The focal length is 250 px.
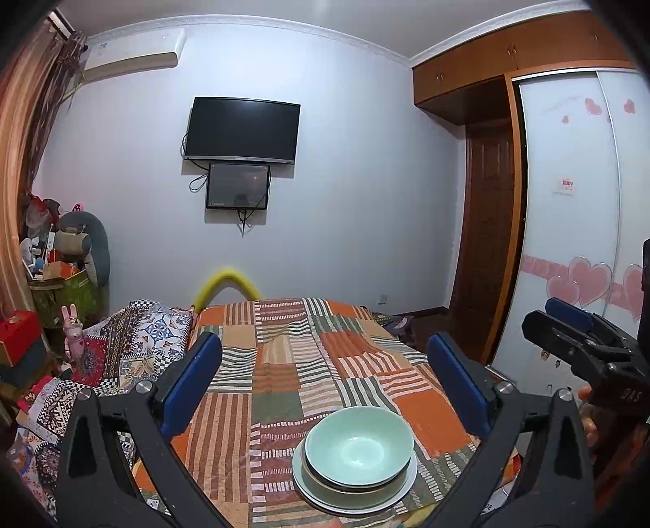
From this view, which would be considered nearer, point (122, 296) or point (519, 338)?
point (519, 338)

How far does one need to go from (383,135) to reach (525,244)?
4.470ft

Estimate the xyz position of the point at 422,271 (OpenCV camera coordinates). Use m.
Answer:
(0.934, 0.082, 2.285)

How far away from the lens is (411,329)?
185.5 cm

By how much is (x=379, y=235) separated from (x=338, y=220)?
1.298ft

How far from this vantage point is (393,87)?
175.5cm

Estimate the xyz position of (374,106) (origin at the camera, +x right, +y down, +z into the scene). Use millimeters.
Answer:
(399, -1283, 1735)

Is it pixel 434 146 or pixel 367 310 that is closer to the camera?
pixel 367 310

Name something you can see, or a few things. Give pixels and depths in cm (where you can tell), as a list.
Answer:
- wooden door [486, 244]: 196.2 cm
- yellow foam arch [226, 280]: 159.4 cm
- TV [243, 130]: 136.6 cm
- striped patchwork cloth [293, 366]: 62.0 cm
- pale green bowl [358, 446]: 30.7 cm
- pale plate [400, 490]

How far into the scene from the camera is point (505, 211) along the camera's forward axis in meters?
1.73

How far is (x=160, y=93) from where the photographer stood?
3.719 feet

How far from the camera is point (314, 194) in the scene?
171.8 cm

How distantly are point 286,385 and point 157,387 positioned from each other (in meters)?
0.53

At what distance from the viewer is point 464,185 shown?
2191mm

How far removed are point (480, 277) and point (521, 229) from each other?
3.288 ft

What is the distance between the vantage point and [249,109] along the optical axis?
4.410 ft

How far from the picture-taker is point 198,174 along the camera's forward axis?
1394mm
